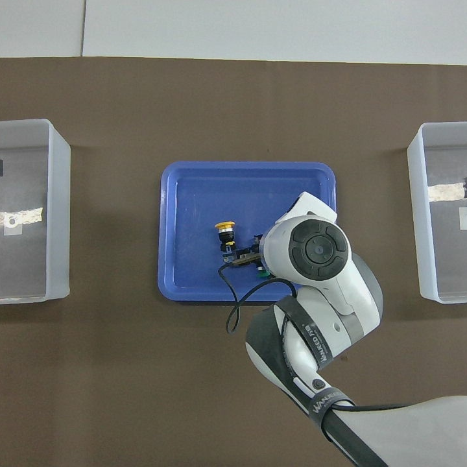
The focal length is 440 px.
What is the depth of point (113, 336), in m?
0.852
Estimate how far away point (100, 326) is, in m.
0.852
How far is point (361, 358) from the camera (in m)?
0.852
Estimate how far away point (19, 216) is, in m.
0.870
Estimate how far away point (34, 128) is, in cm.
83.6
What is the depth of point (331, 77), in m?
0.928
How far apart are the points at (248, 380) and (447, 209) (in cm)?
51.7
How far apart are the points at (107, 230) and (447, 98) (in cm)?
74.8
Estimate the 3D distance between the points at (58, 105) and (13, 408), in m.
0.595
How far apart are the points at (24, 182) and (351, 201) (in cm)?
65.6
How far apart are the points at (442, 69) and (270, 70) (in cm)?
36.1
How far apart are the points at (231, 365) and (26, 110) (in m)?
0.664
